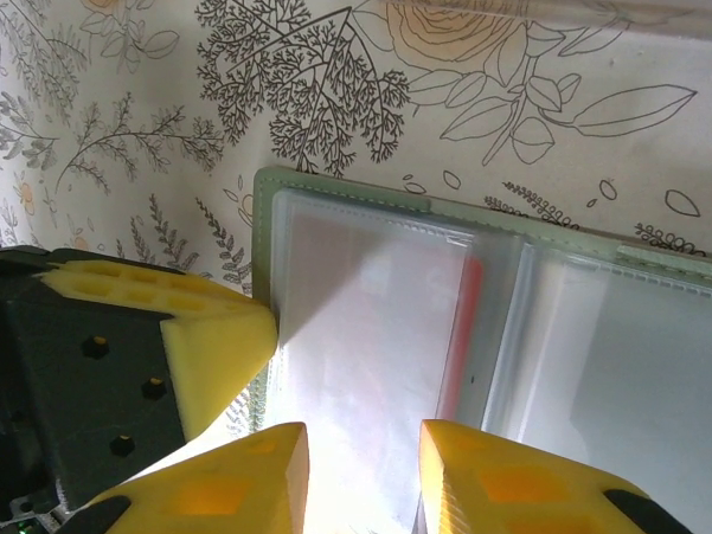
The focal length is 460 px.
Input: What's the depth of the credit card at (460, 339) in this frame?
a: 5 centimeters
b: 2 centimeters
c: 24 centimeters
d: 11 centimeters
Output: d
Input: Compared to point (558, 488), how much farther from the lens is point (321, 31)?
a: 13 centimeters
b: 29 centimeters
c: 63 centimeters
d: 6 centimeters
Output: d
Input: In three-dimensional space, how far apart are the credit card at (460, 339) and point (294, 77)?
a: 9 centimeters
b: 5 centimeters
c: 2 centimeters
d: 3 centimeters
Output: a
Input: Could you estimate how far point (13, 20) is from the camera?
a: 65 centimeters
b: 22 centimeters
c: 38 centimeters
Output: b
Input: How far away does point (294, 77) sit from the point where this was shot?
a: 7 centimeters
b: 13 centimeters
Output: b
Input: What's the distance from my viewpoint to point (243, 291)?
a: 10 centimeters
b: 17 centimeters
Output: b
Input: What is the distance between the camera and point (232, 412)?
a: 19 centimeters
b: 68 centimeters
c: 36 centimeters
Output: a
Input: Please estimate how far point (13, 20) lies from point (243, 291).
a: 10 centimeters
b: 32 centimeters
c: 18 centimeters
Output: c
